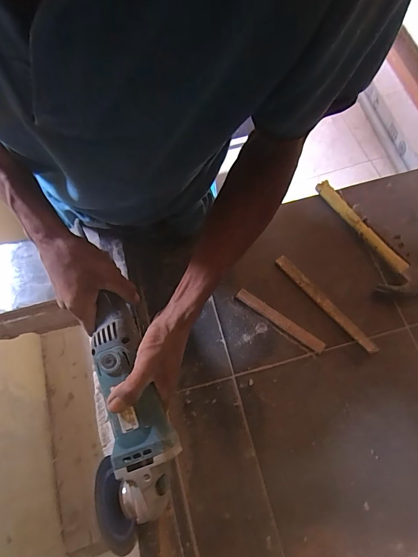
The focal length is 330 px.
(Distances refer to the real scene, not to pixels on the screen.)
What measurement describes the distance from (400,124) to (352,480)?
1.941 metres

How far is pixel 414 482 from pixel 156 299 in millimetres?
487

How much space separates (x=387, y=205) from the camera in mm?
637

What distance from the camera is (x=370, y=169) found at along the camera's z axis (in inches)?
70.17

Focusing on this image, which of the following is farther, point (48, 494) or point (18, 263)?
point (48, 494)

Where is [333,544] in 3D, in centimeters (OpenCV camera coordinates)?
(16.7, 35.8, 38.4)

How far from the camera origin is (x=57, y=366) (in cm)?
137.2

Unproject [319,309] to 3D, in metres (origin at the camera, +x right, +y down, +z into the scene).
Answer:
(0.190, 0.055, 0.542)

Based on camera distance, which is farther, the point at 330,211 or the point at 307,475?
the point at 330,211

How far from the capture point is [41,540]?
3.238 feet

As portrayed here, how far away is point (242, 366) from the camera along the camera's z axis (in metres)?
0.512

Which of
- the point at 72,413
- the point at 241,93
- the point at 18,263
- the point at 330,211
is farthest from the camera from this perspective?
the point at 72,413

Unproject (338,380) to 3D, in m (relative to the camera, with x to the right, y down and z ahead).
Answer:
(0.206, 0.163, 0.488)

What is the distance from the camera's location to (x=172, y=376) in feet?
1.276

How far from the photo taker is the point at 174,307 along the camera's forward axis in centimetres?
39.8

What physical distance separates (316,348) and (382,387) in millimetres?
116

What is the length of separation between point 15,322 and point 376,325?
22.74 inches

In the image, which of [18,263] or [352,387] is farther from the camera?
[18,263]

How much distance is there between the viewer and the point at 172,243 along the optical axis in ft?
1.951

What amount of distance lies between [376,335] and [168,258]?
377mm

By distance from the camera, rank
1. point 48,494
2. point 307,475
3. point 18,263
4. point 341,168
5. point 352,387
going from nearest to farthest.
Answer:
point 307,475 < point 352,387 < point 18,263 < point 48,494 < point 341,168

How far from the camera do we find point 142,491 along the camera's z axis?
12.53 inches

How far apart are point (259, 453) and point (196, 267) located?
0.288 m
